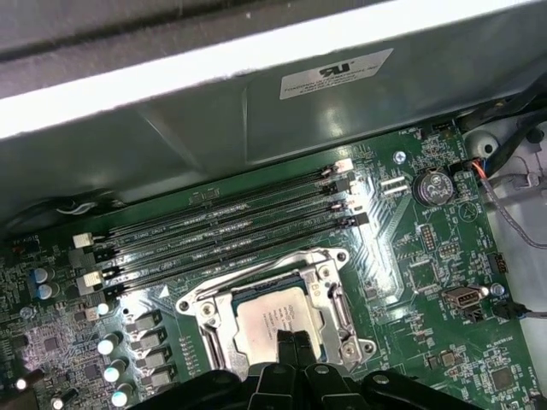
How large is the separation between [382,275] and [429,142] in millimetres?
87

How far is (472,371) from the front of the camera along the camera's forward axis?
7.92 inches

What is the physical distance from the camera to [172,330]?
189 millimetres

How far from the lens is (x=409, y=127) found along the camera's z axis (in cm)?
20.7

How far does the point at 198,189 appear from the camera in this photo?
19.4 cm

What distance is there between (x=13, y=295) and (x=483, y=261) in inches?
10.76

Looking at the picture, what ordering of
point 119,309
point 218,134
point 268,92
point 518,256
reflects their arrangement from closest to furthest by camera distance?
point 268,92, point 218,134, point 119,309, point 518,256

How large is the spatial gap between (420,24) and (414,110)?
0.134 meters

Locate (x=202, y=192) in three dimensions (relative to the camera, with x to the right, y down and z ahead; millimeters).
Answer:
(-41, -10, 194)

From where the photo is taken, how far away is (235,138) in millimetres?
130

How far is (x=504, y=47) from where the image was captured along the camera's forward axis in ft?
0.371

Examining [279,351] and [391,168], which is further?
[391,168]

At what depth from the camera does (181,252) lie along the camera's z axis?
7.48 inches

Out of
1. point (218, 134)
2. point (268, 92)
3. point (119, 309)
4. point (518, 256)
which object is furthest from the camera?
point (518, 256)

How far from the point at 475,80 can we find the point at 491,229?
0.378 ft

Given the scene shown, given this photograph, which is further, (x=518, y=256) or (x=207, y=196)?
(x=518, y=256)

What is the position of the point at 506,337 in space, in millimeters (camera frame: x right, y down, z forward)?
(142, 79, 204)

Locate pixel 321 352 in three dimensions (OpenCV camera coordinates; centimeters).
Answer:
(2.7, 8.0, 18.9)

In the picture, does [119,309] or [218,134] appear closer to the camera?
[218,134]

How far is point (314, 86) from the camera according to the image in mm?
98

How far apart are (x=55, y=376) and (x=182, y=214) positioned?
0.112 meters

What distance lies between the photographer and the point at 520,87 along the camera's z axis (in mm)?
190

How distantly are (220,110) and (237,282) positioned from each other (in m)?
0.116
